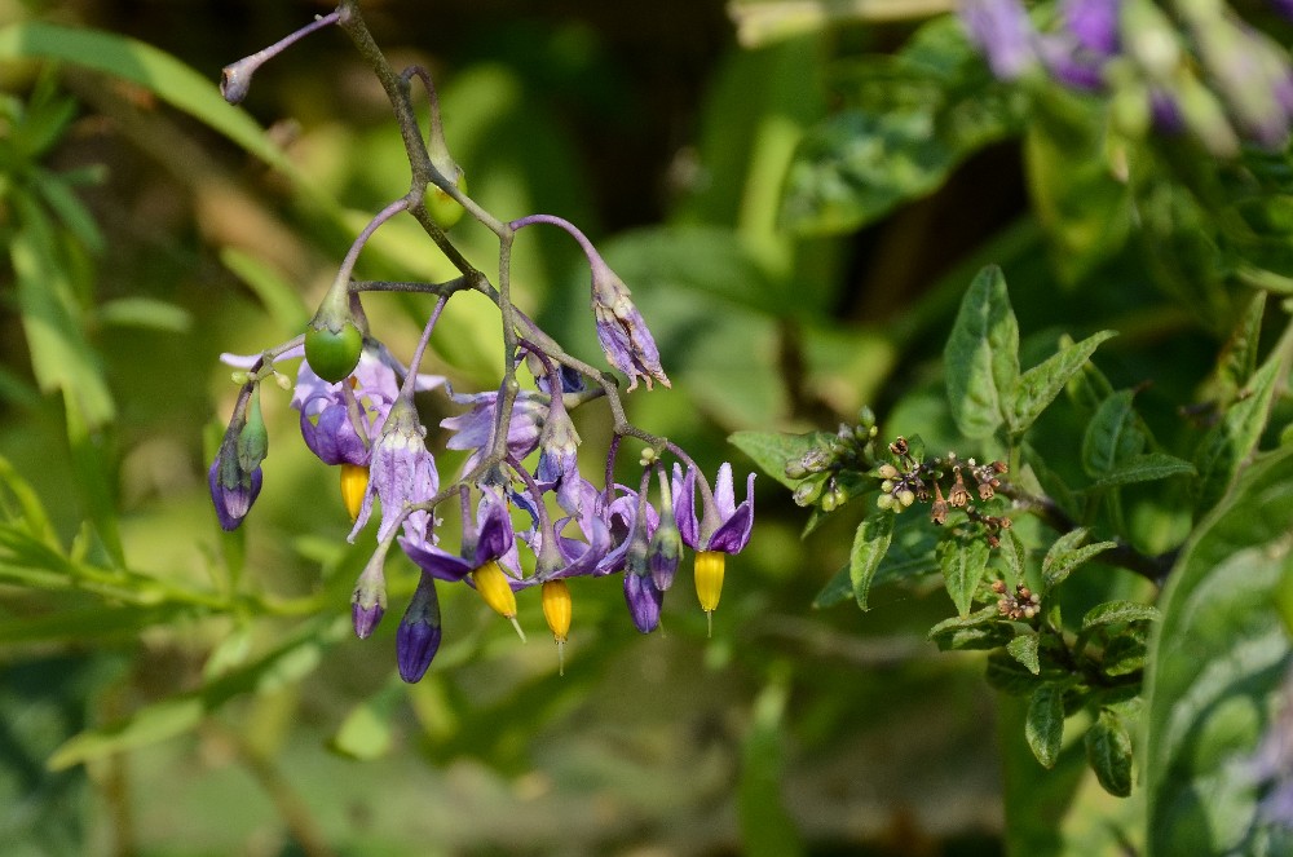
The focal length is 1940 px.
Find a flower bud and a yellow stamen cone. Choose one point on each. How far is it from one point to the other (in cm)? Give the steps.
Flower bud: pixel (419, 631), depth ≈ 17.9 cm
Yellow stamen cone: pixel (557, 615), depth ≈ 17.6 cm
Gap in the image plane ≈ 1.3 cm
Depth gap = 17.9 - 17.6 = 0.3 cm
Distance = √(gap in the image plane² + depth gap²) = √(1.3² + 0.3²) = 1.3 cm
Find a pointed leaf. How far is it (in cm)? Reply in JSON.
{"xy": [983, 357], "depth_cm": 19.4}
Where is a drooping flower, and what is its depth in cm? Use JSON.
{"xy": [713, 528], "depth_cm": 17.9}
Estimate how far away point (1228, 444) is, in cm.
19.4
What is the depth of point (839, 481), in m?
0.185
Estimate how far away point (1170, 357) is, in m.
0.281
